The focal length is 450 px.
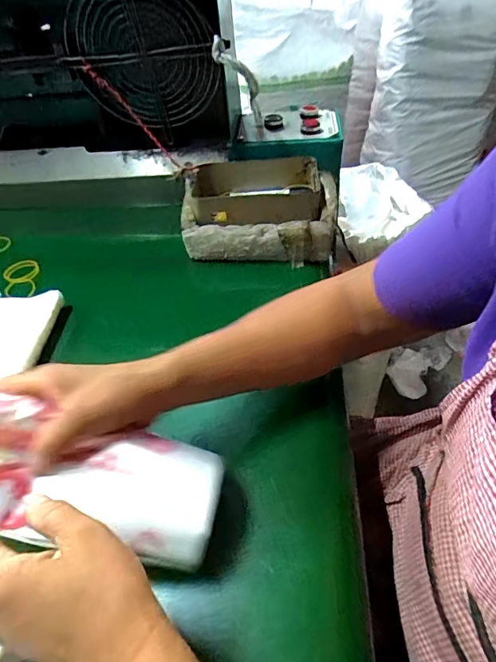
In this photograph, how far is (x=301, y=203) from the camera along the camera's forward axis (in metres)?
0.58

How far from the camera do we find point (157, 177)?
67.8 centimetres

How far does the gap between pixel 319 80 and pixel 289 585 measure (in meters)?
1.25

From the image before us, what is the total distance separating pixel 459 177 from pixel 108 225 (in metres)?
1.25

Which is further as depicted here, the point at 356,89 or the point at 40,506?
the point at 356,89

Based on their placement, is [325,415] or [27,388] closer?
[27,388]

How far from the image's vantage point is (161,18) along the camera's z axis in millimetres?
519

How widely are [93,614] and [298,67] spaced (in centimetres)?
130.5

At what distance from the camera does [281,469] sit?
38.8cm

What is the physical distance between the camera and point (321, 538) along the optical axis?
35.0 centimetres

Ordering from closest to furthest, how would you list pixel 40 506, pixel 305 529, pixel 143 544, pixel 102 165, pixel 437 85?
pixel 40 506
pixel 143 544
pixel 305 529
pixel 102 165
pixel 437 85

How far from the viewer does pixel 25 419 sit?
315 mm

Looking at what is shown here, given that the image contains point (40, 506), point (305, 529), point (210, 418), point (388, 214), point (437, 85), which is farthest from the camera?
point (437, 85)

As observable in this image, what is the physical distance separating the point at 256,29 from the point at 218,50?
701 mm

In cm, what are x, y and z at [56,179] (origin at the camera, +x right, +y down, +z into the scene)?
(-29.8, -23.6, 69.9)

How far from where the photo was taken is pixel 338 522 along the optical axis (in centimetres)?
36.3

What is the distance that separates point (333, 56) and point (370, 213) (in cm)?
53.4

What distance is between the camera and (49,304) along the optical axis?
53.6 cm

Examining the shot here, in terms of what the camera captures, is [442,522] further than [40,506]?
Yes

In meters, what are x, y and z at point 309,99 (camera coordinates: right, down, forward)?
(0.169, -0.634, 1.232)

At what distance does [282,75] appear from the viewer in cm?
119.1

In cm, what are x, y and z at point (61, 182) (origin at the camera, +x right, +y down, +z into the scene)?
(-29.2, -23.2, 70.1)

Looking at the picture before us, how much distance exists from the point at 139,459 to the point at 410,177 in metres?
1.45
